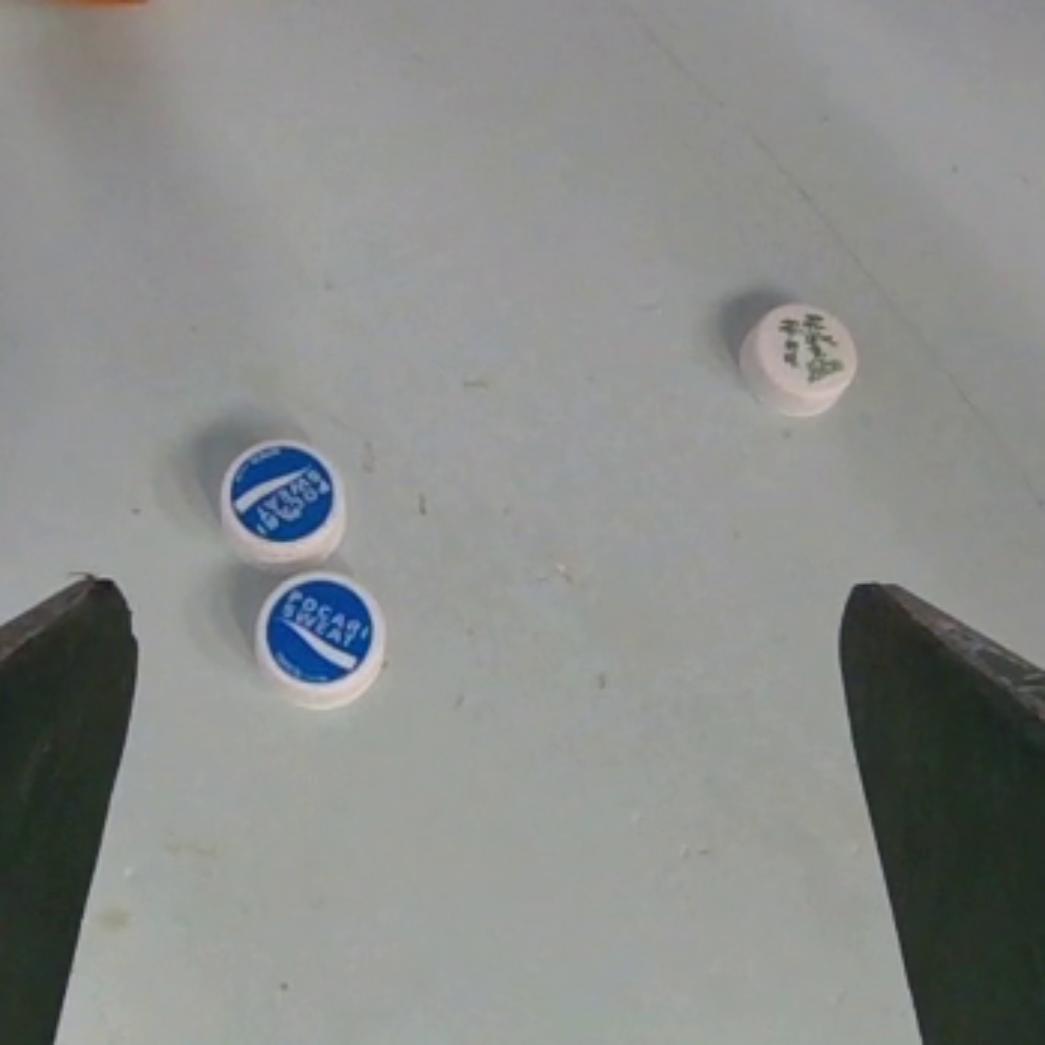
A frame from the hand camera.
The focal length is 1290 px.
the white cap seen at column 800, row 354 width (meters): 0.030
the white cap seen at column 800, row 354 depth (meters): 0.345
